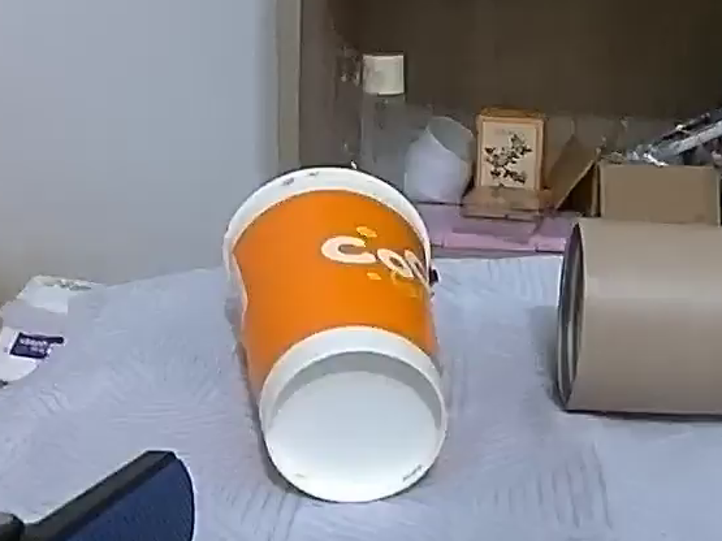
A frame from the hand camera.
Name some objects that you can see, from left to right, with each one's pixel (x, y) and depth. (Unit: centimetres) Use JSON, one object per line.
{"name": "orange paper cup", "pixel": [328, 267], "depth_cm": 34.1}
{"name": "white paper cup", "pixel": [439, 161], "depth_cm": 98.3}
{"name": "cardboard box", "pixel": [643, 193], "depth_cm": 90.8}

